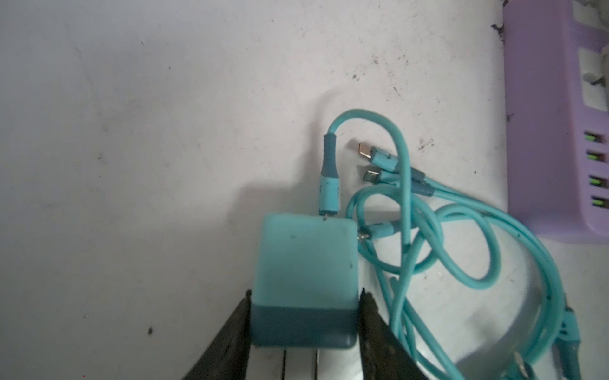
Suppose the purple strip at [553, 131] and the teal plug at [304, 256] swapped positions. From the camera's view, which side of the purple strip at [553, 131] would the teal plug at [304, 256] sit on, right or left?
right
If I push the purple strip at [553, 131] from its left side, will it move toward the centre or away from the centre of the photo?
away from the centre
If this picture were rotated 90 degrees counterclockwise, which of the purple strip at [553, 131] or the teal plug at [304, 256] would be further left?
the purple strip
